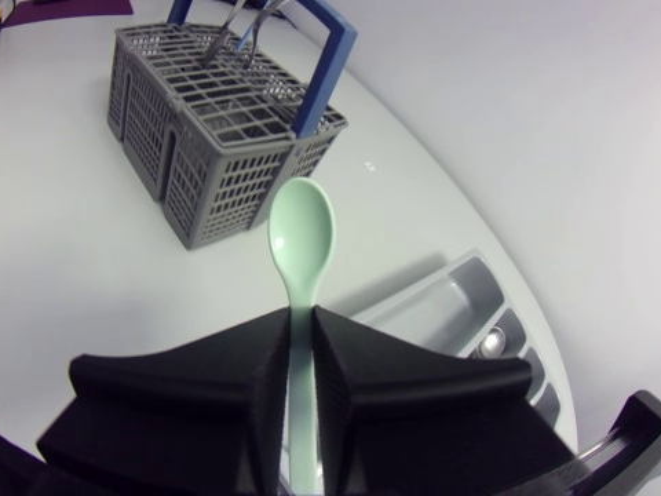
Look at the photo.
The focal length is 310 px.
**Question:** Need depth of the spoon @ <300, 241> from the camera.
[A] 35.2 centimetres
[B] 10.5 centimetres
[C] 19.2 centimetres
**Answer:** [B]

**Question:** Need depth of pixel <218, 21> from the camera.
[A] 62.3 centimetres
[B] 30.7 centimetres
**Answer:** [A]

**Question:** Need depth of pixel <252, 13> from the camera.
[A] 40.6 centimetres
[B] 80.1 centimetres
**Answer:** [B]

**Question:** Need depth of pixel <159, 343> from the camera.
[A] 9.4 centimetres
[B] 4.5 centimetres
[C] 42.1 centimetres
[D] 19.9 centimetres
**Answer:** [D]

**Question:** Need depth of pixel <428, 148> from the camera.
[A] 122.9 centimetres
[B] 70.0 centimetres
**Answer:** [B]

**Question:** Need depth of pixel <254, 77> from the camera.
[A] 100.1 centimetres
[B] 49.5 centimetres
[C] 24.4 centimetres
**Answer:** [C]

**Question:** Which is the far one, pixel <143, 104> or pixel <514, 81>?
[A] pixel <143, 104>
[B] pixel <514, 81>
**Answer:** [B]

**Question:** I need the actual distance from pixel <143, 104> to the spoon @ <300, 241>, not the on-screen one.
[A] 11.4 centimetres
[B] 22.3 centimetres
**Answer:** [B]

